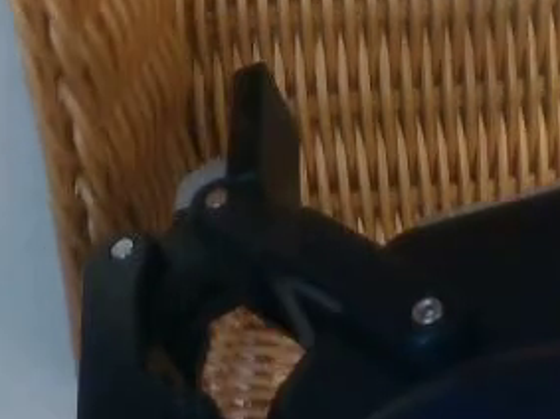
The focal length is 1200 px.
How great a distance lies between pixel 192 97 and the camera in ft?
1.044

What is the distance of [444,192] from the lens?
0.327 metres

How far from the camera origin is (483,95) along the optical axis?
0.316 meters

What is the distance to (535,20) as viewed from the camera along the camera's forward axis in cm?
30.6

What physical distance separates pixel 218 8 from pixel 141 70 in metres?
0.028

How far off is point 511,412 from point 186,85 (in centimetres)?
21.0

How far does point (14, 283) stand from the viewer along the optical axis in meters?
0.363

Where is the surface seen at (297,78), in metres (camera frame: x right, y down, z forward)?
(0.005, -0.034, 0.313)

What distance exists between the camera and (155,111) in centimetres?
29.8

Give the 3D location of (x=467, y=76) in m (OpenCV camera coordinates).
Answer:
(0.049, -0.035, 0.312)

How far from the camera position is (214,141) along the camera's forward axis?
1.055ft

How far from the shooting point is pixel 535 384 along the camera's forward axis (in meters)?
0.119

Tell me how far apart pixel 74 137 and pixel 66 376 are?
0.433 feet

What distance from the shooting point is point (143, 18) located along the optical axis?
290mm

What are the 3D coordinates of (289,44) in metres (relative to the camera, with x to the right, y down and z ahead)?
(0.003, -0.043, 0.308)

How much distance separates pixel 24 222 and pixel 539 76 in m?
0.152
